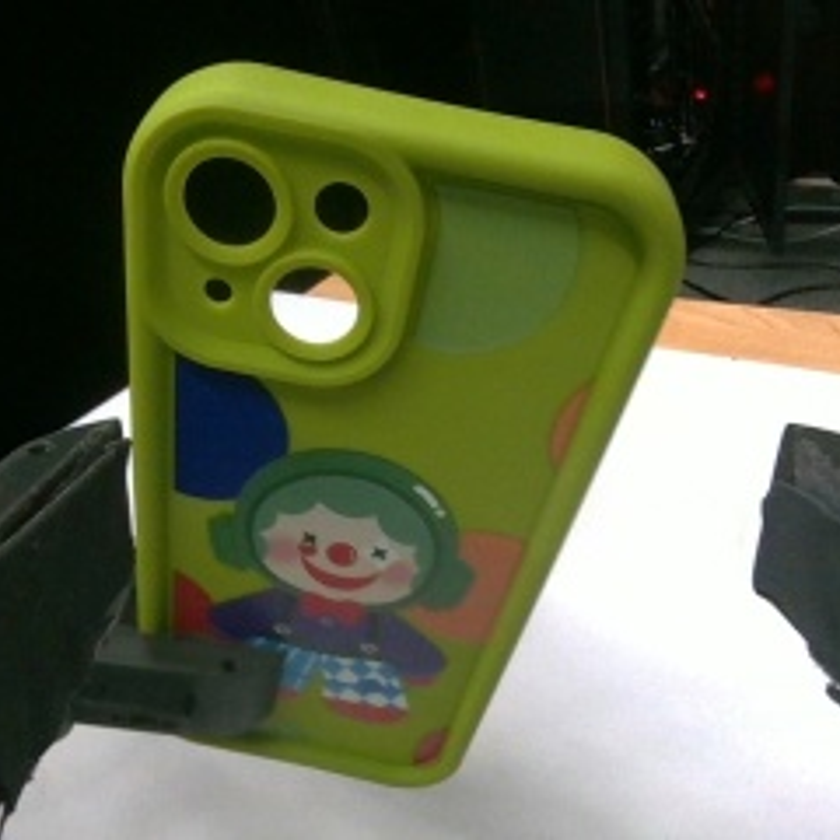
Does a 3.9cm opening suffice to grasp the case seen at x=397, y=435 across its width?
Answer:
no
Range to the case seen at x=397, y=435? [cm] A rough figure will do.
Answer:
12cm
